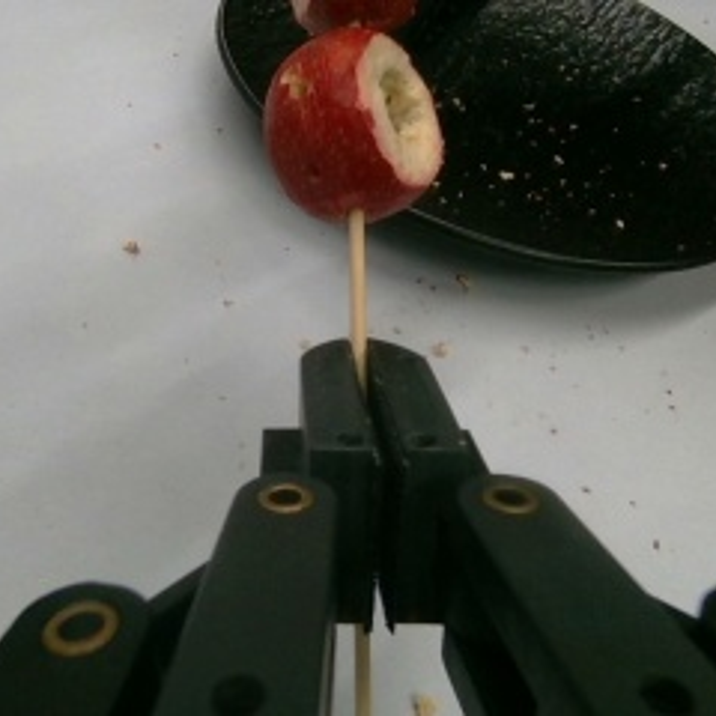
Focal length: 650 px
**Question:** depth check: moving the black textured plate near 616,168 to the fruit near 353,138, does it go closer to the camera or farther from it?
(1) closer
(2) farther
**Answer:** 1

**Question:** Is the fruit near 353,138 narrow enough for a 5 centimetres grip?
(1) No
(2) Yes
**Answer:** 2

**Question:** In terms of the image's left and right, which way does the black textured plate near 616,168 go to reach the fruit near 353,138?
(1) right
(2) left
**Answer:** 2

